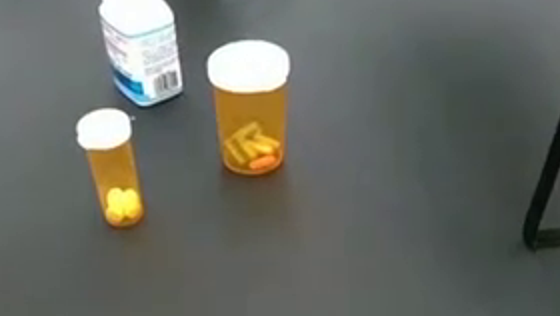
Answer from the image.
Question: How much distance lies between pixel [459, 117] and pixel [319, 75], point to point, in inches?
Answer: 4.2 inches

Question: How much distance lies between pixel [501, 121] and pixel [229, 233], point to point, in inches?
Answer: 8.1 inches

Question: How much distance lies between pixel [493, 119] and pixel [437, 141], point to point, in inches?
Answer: 1.9 inches

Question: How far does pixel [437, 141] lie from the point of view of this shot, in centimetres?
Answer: 42.5 centimetres

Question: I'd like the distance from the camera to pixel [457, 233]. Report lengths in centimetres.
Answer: 35.9 centimetres

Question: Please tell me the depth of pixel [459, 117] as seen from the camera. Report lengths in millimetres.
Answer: 445 millimetres

